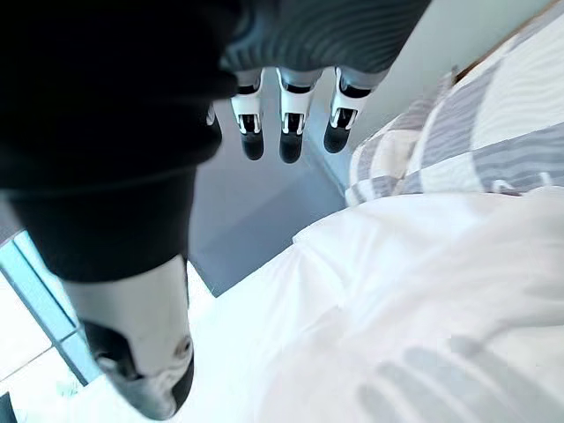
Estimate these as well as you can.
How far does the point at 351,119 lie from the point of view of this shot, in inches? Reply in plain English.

The range from the camera to the point at 351,119 is 6 inches.

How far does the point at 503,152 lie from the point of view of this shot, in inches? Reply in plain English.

The range from the camera to the point at 503,152 is 13 inches.

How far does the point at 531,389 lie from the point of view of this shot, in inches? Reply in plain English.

The range from the camera to the point at 531,389 is 6 inches.

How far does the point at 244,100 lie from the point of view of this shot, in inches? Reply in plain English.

The range from the camera to the point at 244,100 is 6 inches.

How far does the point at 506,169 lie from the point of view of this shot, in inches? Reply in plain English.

The range from the camera to the point at 506,169 is 13 inches.

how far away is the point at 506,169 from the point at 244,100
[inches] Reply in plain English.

The direct distance between the point at 244,100 and the point at 506,169 works out to 14 inches.

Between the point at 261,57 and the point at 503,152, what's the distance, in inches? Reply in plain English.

A straight line from the point at 261,57 to the point at 503,152 would be 16 inches long.

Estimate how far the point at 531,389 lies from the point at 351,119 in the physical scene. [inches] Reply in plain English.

In the real scene, the point at 351,119 and the point at 531,389 are separated by 8 inches, point to point.

